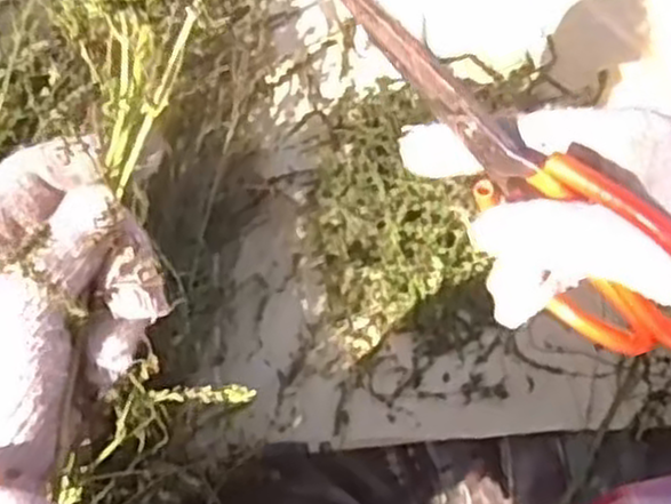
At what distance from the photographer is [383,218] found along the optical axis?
759 millimetres

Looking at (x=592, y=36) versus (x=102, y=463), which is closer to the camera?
(x=102, y=463)

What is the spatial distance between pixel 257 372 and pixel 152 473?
0.159m

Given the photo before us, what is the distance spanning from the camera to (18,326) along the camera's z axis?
0.980 ft

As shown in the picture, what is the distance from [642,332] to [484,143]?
0.099 meters

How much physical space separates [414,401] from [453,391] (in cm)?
3.6

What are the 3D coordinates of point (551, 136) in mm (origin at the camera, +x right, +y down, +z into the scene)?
(80, -43, 322)

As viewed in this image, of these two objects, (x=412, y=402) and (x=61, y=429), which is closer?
(x=61, y=429)

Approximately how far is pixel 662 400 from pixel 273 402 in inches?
12.40

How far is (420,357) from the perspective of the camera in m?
0.750

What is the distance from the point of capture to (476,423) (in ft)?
2.413

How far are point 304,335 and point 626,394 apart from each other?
269 millimetres

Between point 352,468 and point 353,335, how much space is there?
10.9cm

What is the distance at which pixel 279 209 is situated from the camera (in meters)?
0.772

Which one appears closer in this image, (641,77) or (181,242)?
(181,242)

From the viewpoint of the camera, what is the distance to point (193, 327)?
2.157 ft

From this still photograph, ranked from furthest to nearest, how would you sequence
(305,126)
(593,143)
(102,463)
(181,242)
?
1. (305,126)
2. (181,242)
3. (102,463)
4. (593,143)

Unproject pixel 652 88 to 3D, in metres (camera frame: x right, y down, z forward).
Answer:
(0.297, -0.153, 0.808)

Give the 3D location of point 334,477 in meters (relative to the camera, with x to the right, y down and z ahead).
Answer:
(-0.001, 0.184, 0.721)

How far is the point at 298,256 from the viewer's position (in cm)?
75.6

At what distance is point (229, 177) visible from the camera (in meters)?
0.764

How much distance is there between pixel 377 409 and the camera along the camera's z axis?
72.3 cm

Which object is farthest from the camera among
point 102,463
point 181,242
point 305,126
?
point 305,126
